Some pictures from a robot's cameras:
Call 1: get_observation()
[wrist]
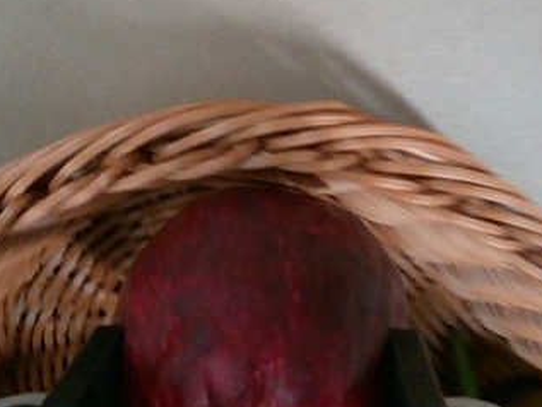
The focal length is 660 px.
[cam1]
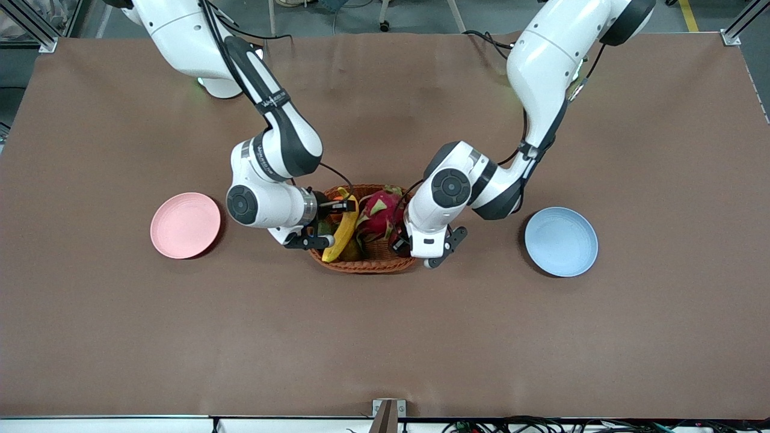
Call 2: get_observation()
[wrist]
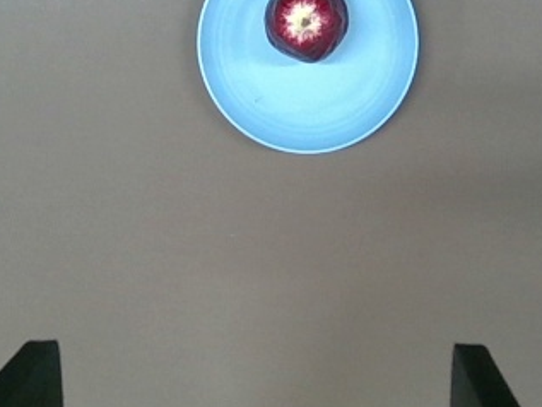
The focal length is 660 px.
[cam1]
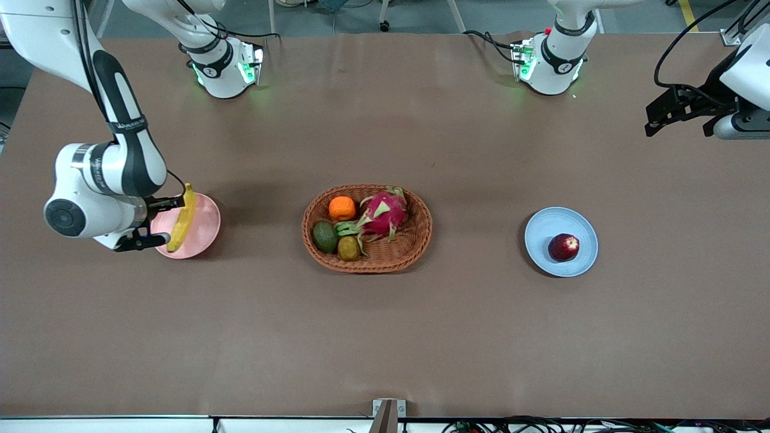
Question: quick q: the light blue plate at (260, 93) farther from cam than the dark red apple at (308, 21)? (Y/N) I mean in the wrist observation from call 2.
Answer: Y

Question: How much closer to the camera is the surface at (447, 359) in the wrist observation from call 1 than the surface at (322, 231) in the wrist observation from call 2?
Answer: 15.9 in

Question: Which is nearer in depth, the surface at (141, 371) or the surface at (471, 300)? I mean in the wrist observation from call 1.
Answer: The surface at (141, 371)

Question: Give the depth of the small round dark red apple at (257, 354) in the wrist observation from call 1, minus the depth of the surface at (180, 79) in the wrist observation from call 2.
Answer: -19.7 in

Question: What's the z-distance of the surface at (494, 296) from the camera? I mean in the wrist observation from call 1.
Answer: 9.1 in

